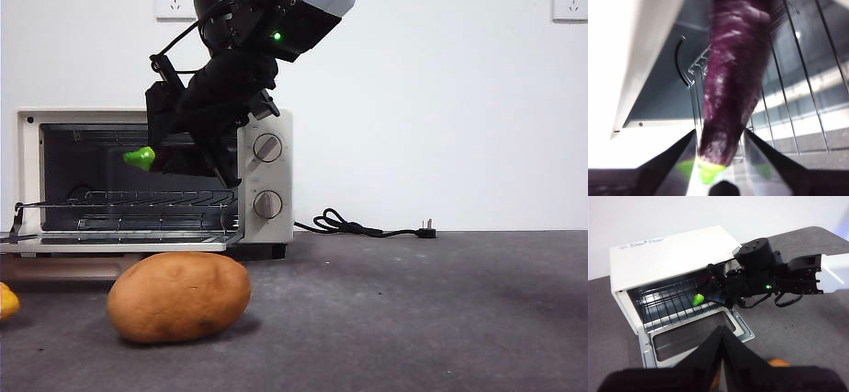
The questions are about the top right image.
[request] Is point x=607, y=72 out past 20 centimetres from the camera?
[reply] No
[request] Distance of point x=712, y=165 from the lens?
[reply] Looks like 12.2 centimetres.
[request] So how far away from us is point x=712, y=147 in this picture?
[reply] That's 12.0 centimetres.
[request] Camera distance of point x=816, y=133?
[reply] It's about 21.3 centimetres away.
